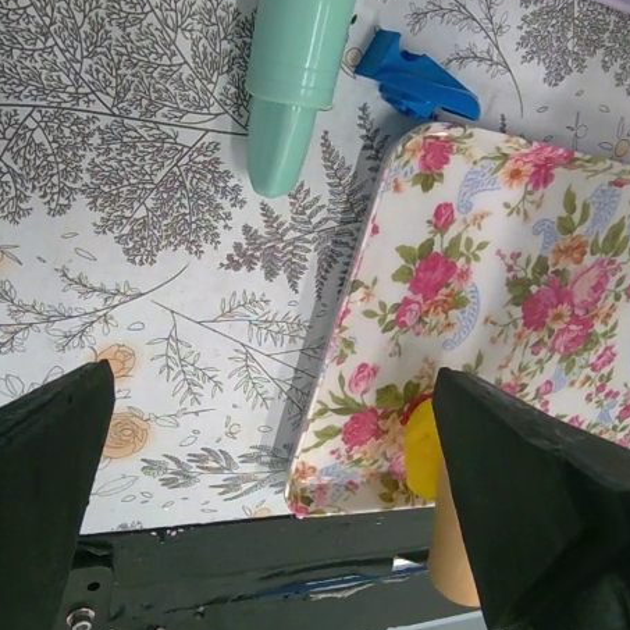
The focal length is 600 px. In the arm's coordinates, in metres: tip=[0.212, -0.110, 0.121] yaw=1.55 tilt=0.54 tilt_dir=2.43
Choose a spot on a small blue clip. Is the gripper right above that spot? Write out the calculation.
Small blue clip: pixel (422, 89)
Where the gripper would land: (175, 237)
Error right in the picture: about 0.090 m
Error up in the picture: about 0.058 m
Picture right, in the arm's axes = (cos(yaw), sin(yaw)) = (cos(1.55), sin(1.55)) = (0.021, 1.000)
Picture up, in the arm's axes = (-sin(yaw), cos(yaw)) = (-1.000, 0.021)
Move = error right * picture right + error up * picture up = 0.090 * (0.021, 1.000) + 0.058 * (-1.000, 0.021) = (-0.056, 0.091) m
Goal = tip + move = (0.212, -0.110) + (-0.056, 0.091) = (0.156, -0.019) m
Distance to move = sqrt((-0.056)^2 + 0.091^2) = 0.107 m
Lined up (within 0.02 m)? 0.107 >= 0.02, so no
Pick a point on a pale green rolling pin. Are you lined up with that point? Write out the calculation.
Pale green rolling pin: pixel (315, 13)
Where the gripper would land: (175, 237)
Error right in the picture: about 0.045 m
Error up in the picture: about 0.083 m
Picture right, in the arm's axes = (cos(yaw), sin(yaw)) = (cos(1.55), sin(1.55)) = (0.021, 1.000)
Picture up, in the arm's axes = (-sin(yaw), cos(yaw)) = (-1.000, 0.021)
Move = error right * picture right + error up * picture up = 0.045 * (0.021, 1.000) + 0.083 * (-1.000, 0.021) = (-0.082, 0.047) m
Goal = tip + move = (0.212, -0.110) + (-0.082, 0.047) = (0.130, -0.063) m
Distance to move = sqrt((-0.082)^2 + 0.047^2) = 0.095 m
Lined up (within 0.02 m)? 0.095 >= 0.02, so no
